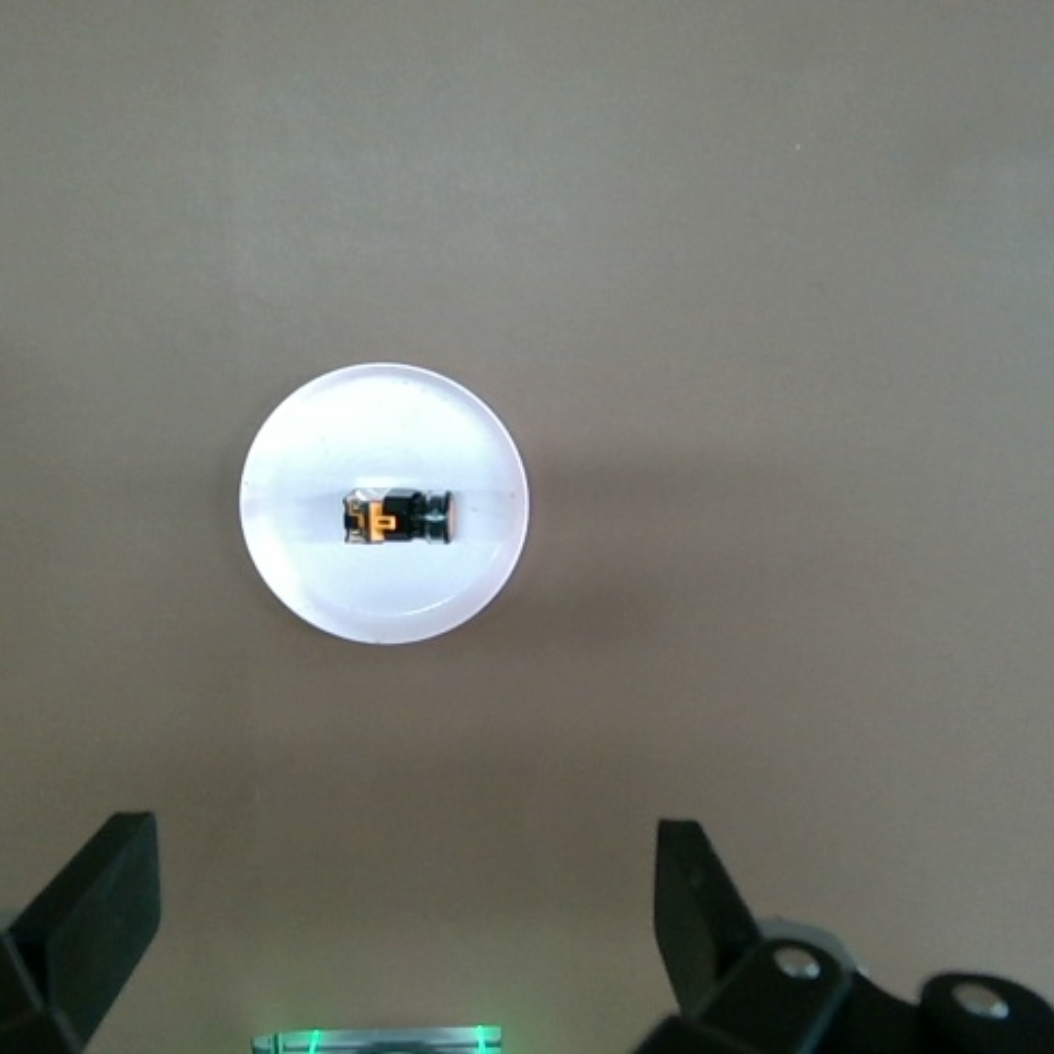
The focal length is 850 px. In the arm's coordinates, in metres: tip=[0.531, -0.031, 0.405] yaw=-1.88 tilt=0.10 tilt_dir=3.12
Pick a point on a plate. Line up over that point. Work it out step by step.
Plate: at (374, 422)
Spot straight below the gripper: (429, 497)
Error right in the picture ~ -0.035 m
Error up in the picture ~ 0.044 m
Picture right, in the arm's axes = (cos(yaw), sin(yaw)) = (cos(-1.88), sin(-1.88)) = (-0.304, -0.953)
Picture up, in the arm's axes = (-sin(yaw), cos(yaw)) = (0.953, -0.304)
Move = error right * picture right + error up * picture up = -0.035 * (-0.304, -0.953) + 0.044 * (0.953, -0.304) = (0.053, 0.020) m
Target = tip + move = (0.531, -0.031) + (0.053, 0.020) = (0.584, -0.011) m
Distance to move = sqrt(0.053**2 + 0.020**2) = 0.057 m
Lined up to begin with (within 0.02 m)? 0.057 >= 0.02, so no
